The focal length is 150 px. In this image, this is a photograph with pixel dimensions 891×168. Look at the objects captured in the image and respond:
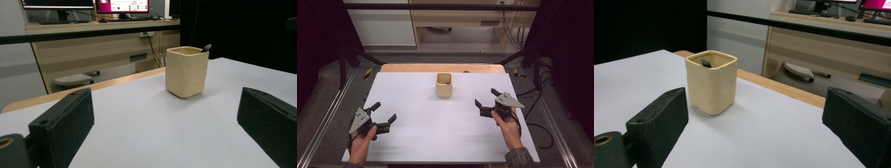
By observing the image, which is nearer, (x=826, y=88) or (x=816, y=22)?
(x=816, y=22)

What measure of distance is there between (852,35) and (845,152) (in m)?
0.84

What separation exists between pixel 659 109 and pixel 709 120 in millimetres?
244

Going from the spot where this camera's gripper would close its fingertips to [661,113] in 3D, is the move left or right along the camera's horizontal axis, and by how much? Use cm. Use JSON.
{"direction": "left", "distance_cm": 4.4}

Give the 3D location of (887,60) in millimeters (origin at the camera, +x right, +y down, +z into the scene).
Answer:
(1004, -161, 1043)

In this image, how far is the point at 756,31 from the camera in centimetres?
147.9

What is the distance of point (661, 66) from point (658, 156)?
1.655 ft

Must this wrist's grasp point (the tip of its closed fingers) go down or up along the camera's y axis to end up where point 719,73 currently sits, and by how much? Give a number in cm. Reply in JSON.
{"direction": "up", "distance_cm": 2.4}

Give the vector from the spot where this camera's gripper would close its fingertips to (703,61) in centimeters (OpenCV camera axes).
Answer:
(-7.2, -4.4, 13.7)

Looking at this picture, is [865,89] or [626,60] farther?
[865,89]

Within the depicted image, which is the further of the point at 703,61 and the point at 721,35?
the point at 721,35

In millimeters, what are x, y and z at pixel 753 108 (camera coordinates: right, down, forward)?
(25, 57, 344)

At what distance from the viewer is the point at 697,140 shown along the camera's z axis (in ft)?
0.84

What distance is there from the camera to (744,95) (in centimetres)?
38.9

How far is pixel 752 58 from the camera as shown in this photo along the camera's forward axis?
1631 millimetres

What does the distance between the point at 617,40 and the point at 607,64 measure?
853mm

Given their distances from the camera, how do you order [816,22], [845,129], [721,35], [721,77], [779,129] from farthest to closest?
[721,35] → [816,22] → [779,129] → [721,77] → [845,129]

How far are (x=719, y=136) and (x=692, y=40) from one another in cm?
154.0

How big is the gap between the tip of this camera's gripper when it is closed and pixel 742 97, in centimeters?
26.9

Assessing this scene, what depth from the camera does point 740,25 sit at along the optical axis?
155.3 centimetres

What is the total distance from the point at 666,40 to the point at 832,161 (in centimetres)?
158.0

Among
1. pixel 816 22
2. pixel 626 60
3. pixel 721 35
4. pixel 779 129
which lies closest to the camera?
pixel 779 129

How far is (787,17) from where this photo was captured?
50.65 inches

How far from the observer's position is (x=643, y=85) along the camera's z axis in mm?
393

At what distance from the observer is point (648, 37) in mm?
1299

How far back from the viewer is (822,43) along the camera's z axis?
122.7 centimetres

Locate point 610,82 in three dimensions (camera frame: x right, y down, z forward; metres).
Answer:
(-0.340, -0.002, 0.390)
